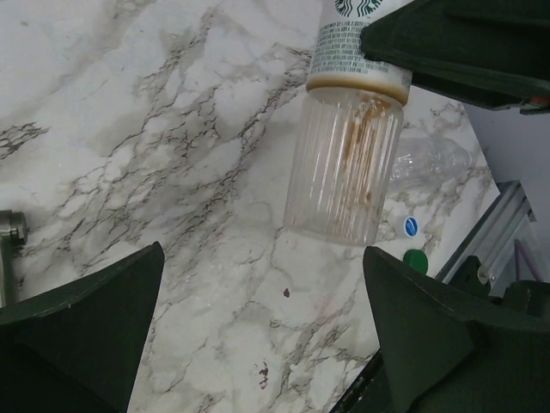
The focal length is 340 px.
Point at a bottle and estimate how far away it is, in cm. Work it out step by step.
Location: (357, 95)
Edges: (302, 109), (401, 127)
Apparent size = √((401 - 302)² + (127 - 109)²) = 101 px
Actual size ≈ 5.5 cm
Depth = focal length × actual size / apparent size = 340 × 5.5 / 101 = 18.5 cm
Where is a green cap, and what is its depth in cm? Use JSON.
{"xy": [415, 258], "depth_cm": 45.0}
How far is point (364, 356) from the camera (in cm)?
40.2
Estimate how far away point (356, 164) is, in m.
0.17
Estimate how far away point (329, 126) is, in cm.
17.5
